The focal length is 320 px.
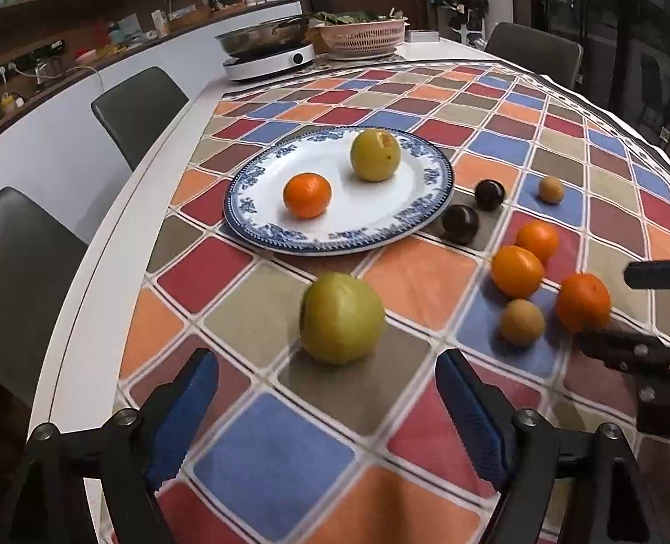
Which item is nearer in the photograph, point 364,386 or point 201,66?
point 364,386

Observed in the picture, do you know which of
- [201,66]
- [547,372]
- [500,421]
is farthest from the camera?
[201,66]

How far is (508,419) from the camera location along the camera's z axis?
7.2cm

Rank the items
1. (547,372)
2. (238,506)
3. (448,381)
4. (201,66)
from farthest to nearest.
1. (201,66)
2. (547,372)
3. (238,506)
4. (448,381)

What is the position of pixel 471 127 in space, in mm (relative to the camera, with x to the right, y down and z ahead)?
(179, -187, 363)

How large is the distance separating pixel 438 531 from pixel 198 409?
0.12 metres

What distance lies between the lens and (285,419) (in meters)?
0.16

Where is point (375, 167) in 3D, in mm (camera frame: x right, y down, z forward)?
(36, -93, 275)

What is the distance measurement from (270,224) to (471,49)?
96.5 centimetres

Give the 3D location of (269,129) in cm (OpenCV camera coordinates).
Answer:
(-9.6, -21.1, 43.7)

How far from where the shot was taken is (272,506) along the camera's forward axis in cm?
13.0

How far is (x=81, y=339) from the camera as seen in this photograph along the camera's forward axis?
220 mm

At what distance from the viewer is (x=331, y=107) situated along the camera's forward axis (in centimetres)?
46.4

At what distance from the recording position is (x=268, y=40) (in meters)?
0.62

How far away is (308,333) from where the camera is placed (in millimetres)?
158

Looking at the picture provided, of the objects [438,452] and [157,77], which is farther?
[157,77]

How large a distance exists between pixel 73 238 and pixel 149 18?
6.156 feet

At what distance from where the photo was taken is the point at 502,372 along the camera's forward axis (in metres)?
0.16

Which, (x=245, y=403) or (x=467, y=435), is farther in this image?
(x=245, y=403)

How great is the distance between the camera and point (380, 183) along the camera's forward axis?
292mm

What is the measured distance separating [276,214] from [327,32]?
65.9cm

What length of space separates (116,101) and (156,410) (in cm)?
90.8

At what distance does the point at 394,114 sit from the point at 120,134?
2.205 ft
